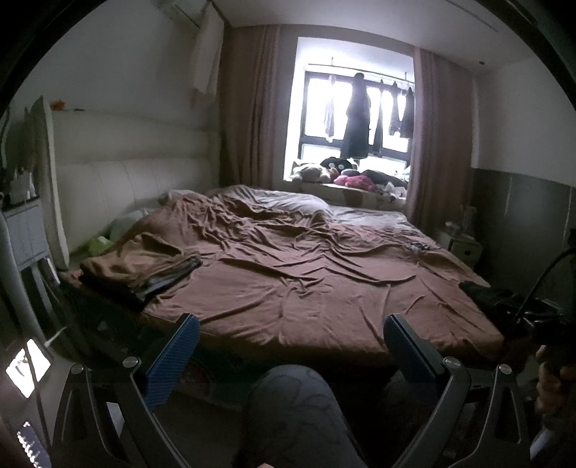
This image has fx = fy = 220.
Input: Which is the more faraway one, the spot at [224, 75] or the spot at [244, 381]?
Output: the spot at [224, 75]
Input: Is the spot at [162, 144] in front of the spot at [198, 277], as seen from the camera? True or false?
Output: false
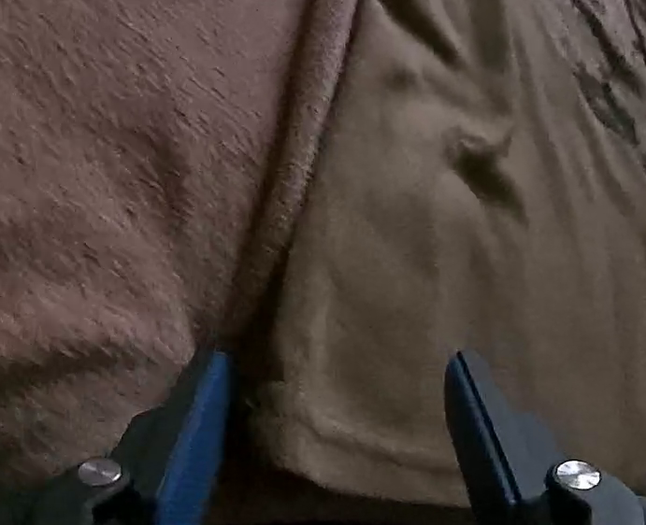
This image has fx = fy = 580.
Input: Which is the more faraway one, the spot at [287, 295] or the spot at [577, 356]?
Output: the spot at [577, 356]
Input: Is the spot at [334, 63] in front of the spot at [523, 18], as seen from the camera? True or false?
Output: true
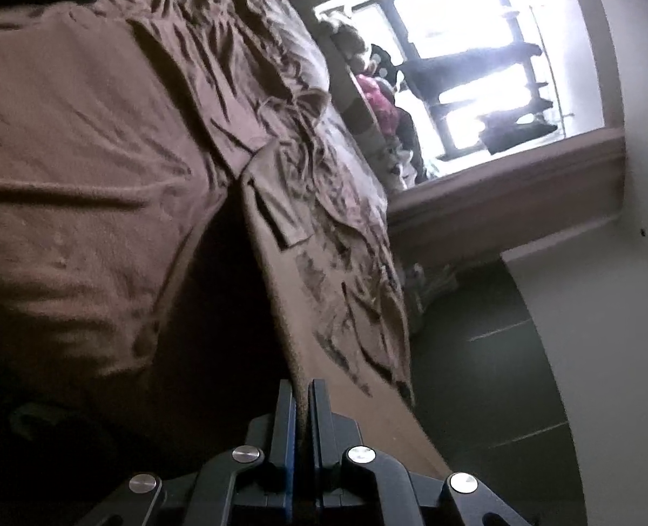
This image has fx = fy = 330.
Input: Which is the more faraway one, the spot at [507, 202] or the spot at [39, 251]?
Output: the spot at [507, 202]
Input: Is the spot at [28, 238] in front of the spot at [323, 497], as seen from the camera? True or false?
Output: false
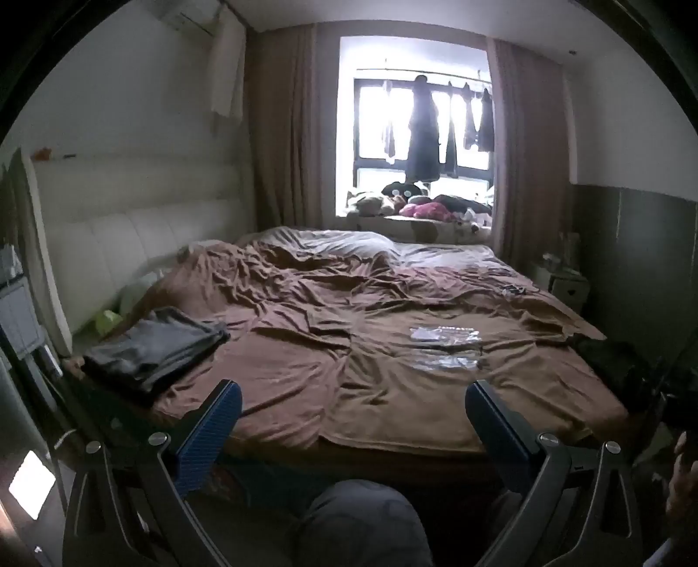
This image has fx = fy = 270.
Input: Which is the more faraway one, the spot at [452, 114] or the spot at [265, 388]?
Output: the spot at [452, 114]
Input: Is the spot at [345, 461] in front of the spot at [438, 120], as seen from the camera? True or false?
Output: true
